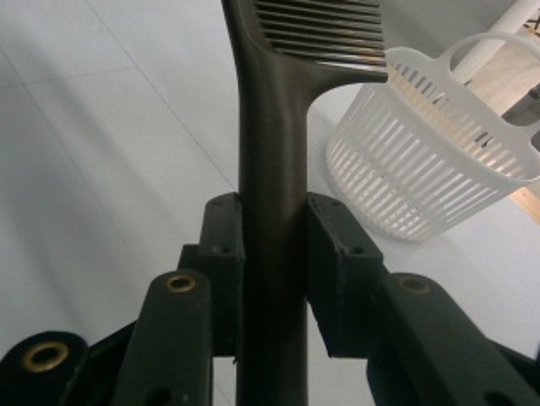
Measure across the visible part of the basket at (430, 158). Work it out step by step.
Actual size ≈ 13.8 cm
Edge pixels: (400, 48), (488, 205)
Apparent size = sqrt((488 - 400)^2 + (205 - 48)^2) = 180 px
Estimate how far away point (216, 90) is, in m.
0.341
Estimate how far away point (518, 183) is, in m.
0.245
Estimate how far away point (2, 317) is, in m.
0.180
